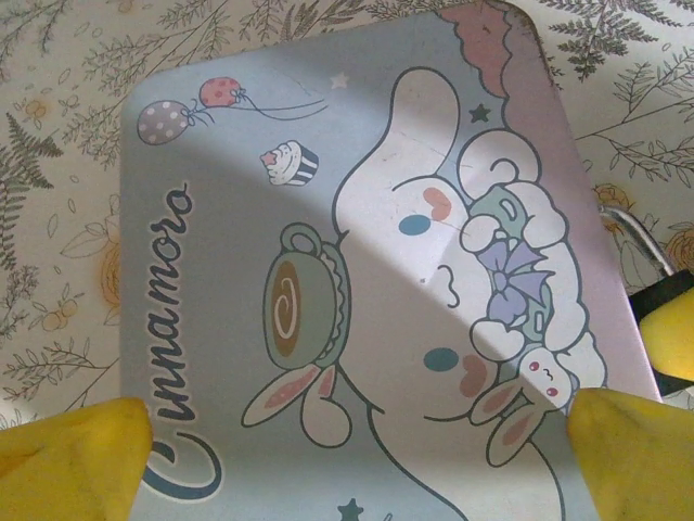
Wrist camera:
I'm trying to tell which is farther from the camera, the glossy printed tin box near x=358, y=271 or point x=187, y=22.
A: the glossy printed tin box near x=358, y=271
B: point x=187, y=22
B: point x=187, y=22
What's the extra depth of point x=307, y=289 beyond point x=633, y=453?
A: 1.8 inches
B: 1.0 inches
A: 1.8 inches
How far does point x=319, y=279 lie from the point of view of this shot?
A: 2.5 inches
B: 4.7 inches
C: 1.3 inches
B: 4.7 inches
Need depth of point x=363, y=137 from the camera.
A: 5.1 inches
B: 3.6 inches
A: 5.1 inches
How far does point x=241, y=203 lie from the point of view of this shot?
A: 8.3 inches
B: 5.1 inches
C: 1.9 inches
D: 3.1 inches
B: 5.1 inches
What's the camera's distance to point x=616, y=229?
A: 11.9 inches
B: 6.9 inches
B: 6.9 inches
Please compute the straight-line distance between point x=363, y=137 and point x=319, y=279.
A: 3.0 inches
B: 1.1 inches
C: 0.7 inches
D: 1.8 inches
D: 1.8 inches
